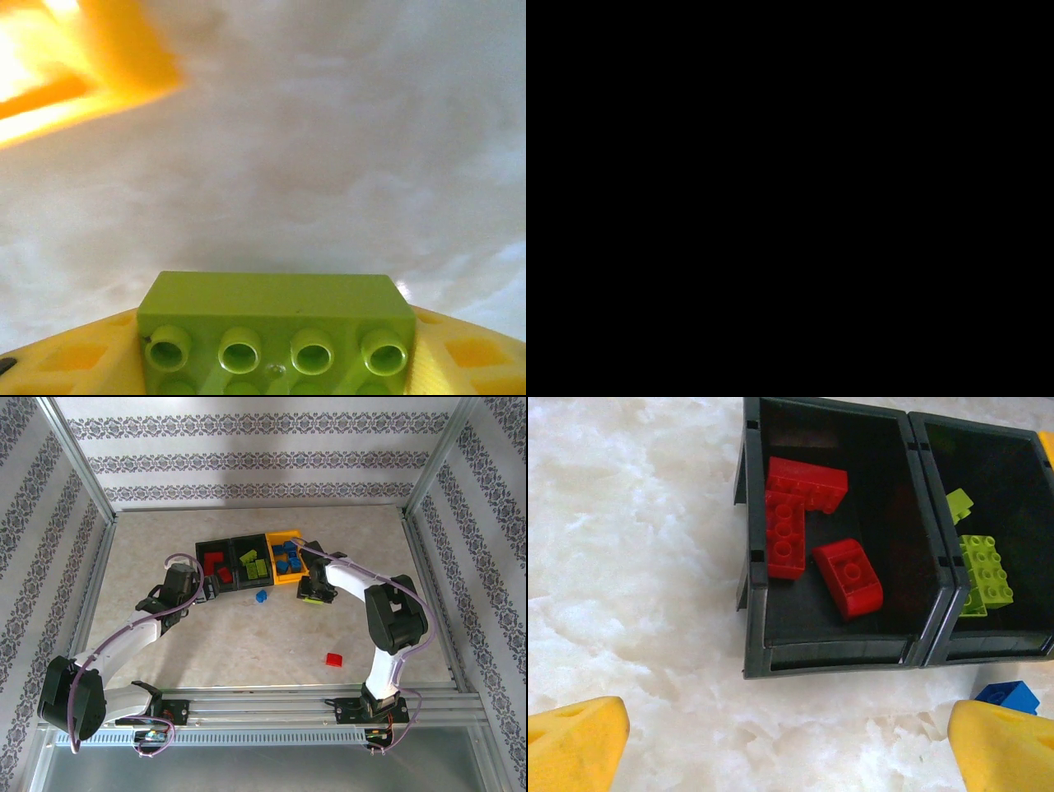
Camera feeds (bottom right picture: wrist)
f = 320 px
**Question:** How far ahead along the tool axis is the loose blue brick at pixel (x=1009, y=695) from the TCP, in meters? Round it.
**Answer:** 0.10 m.

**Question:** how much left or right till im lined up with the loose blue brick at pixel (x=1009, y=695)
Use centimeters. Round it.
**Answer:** 16 cm to the right.

